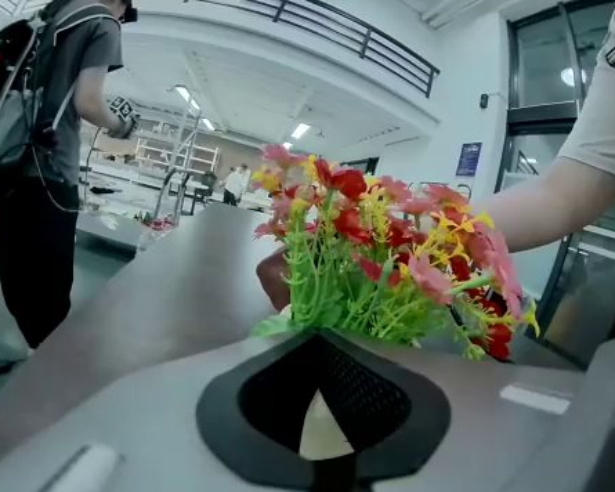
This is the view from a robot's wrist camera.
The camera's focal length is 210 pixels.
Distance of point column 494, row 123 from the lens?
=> 5.6 feet.
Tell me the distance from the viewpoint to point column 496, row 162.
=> 6.0 feet.
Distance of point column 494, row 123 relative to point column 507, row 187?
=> 2.6 feet.
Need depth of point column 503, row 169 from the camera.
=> 6.2 feet.
